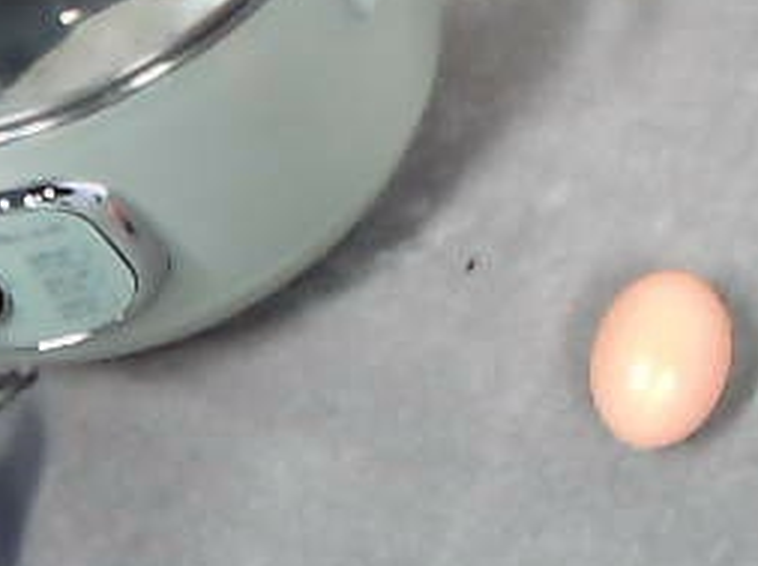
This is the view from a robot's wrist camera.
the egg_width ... 4.5 cm
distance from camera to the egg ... 41.0 cm
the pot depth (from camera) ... 42.1 cm
